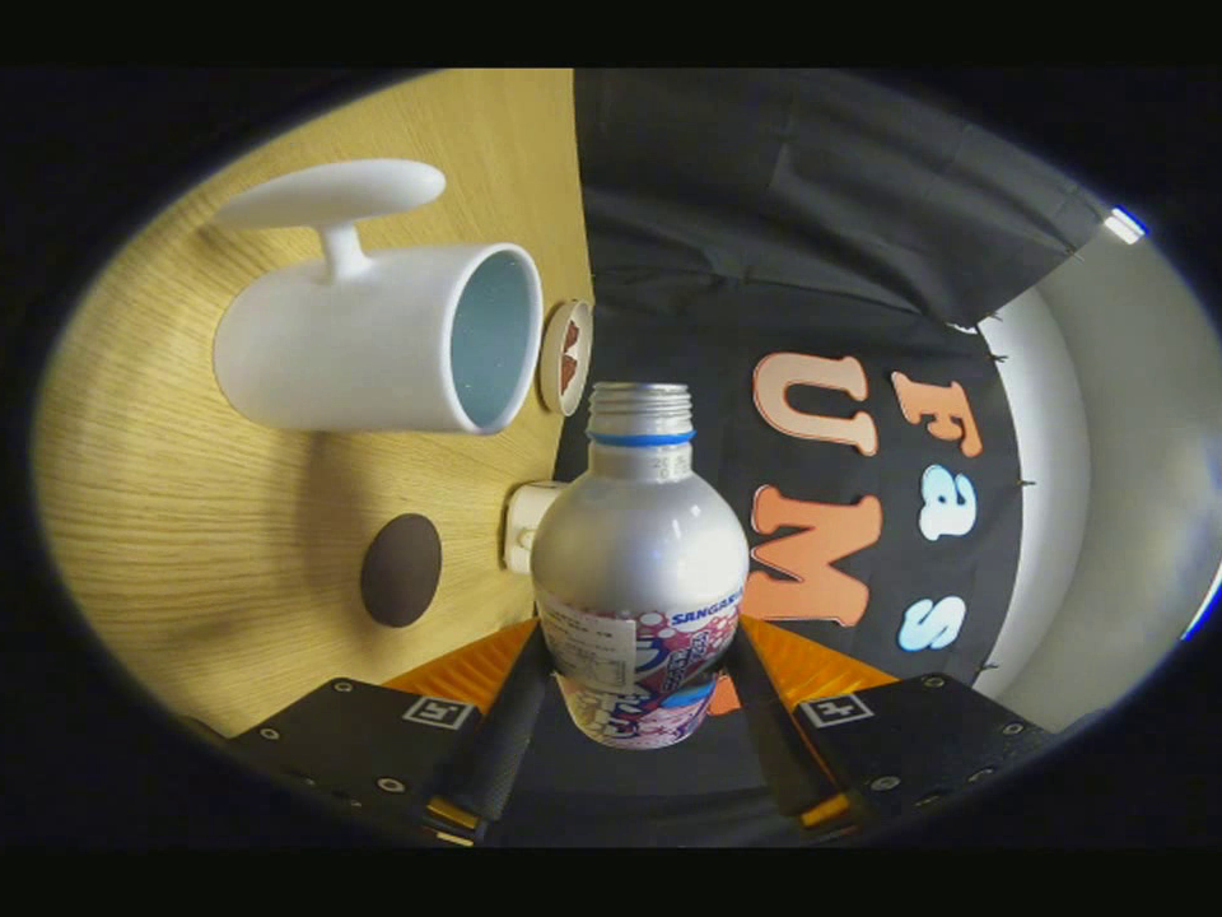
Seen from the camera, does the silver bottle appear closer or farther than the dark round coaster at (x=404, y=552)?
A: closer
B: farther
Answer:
A
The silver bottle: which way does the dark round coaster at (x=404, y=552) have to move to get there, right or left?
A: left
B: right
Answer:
B
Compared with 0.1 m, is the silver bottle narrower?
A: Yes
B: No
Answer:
A
